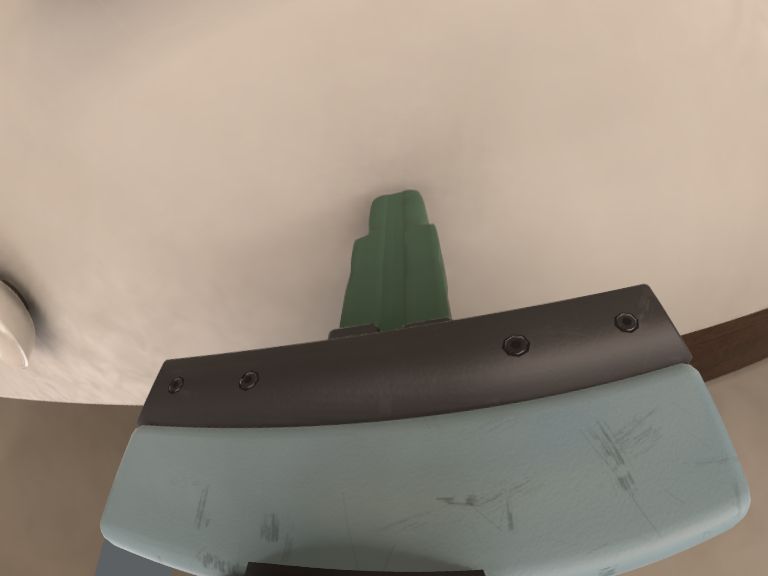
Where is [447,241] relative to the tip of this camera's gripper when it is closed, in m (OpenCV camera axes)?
(0.023, 0.008, 0.025)

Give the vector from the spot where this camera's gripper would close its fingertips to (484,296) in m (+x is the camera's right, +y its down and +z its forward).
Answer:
(0.048, 0.035, 0.047)

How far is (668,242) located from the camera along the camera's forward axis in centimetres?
16.6

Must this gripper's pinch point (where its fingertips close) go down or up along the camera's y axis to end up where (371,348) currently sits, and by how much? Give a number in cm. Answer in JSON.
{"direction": "down", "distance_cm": 4.2}

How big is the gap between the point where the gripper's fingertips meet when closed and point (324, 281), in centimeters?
6.4

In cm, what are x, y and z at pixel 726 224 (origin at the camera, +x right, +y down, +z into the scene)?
(20.6, -3.8, 15.3)

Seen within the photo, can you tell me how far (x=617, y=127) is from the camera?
0.426 ft

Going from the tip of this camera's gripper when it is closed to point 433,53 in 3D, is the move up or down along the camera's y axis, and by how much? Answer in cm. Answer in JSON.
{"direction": "up", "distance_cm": 5.7}

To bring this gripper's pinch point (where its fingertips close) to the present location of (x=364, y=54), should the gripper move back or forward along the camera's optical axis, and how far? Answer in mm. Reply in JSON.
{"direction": "back", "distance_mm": 29}

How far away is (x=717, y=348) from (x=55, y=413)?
131.34 inches

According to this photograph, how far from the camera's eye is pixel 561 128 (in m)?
0.134

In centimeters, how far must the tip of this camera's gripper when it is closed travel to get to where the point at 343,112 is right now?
4.8

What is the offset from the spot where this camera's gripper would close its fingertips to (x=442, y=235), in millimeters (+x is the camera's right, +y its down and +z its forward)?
(21, 6, 23)

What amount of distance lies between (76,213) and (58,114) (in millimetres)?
63

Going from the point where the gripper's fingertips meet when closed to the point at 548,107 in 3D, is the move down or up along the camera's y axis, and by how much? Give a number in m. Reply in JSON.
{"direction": "up", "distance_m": 0.043}

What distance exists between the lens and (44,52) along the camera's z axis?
0.101m

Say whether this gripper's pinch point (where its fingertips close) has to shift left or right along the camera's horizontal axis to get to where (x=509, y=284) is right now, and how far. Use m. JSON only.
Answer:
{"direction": "right", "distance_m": 0.060}

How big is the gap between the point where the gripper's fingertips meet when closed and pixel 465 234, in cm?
3.9

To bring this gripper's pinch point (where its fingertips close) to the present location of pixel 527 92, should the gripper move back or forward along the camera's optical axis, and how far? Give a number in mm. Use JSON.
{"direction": "back", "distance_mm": 24}

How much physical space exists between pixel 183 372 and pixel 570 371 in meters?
0.079
